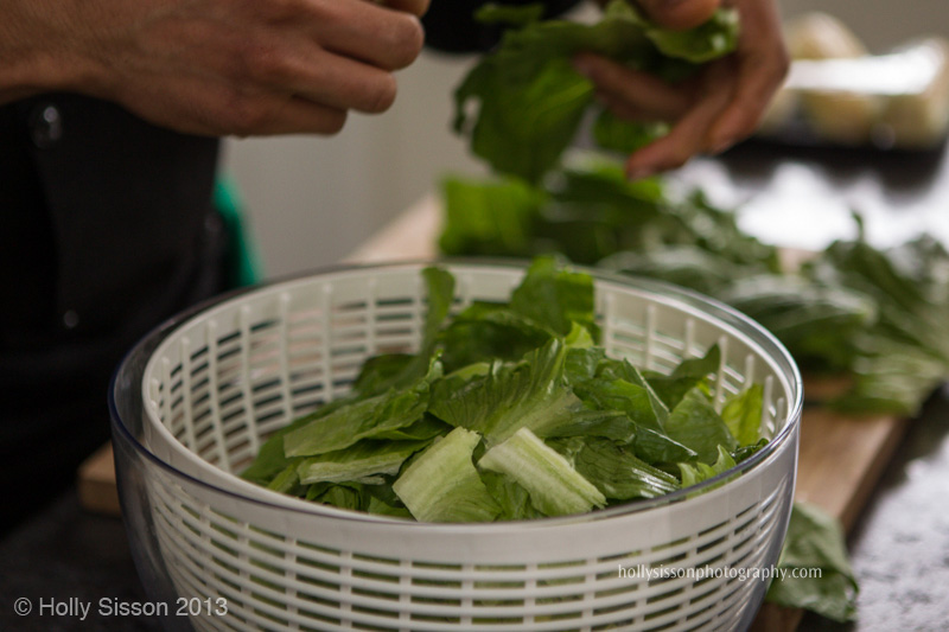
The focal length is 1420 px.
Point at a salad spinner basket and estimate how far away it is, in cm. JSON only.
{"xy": [406, 561], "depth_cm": 40.8}
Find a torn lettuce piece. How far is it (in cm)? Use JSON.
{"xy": [363, 419], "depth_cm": 48.6}
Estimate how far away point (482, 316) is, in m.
0.547
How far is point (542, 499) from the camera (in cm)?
45.0
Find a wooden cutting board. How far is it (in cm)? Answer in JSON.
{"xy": [820, 451], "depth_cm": 64.5}
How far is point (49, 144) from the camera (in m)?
0.694
